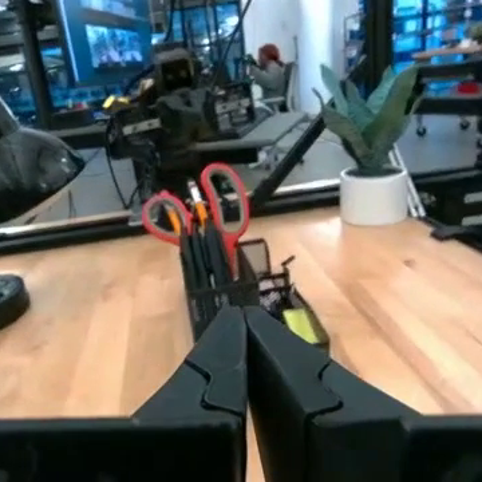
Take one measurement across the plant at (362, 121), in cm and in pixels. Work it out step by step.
Actual size ≈ 11.6 cm
Endpoints: (324, 121), (409, 121)
Size in pixels = 409 - 324 = 85 px
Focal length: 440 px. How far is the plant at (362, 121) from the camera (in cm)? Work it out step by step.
Distance from the camera = focal length · actual size / size in pixels = 440 · 11.6 / 85 = 60.0 cm
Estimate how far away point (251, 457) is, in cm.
29.1
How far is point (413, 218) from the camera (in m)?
0.660
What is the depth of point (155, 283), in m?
0.575
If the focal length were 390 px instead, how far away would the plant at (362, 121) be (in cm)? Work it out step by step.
Distance from the camera = focal length · actual size / size in pixels = 390 · 11.6 / 85 = 53.2 cm
